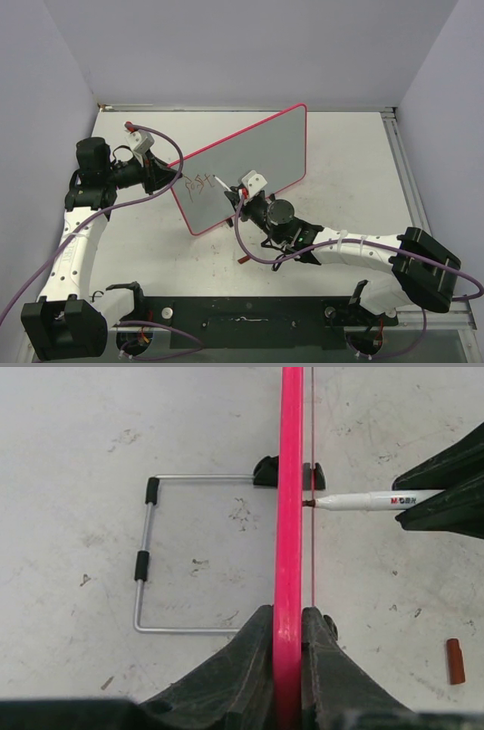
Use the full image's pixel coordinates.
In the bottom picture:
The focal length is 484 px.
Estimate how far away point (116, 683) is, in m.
0.376
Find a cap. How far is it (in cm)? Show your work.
Pixel: (454, 660)
Edge pixels: (453, 638), (457, 685)
Size in the image = sqrt((457 - 453)**2 + (685 - 638)**2) = 47 px
Real size ~ 4.1 cm
Distance from the camera = focal length * real size / size in the image = 484 * 4.1 / 47 = 42.2 cm
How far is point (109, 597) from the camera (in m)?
0.405
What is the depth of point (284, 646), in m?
0.106
